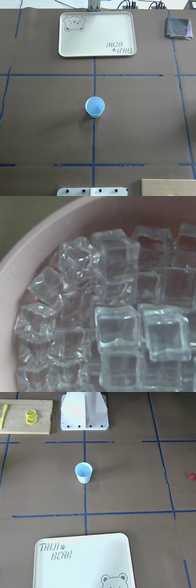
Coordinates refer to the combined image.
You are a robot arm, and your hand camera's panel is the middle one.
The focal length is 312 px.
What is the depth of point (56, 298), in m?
0.19
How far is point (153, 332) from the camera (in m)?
0.17
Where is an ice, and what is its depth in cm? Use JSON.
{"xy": [147, 334], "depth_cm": 17.7}
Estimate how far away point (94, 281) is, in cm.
18.7
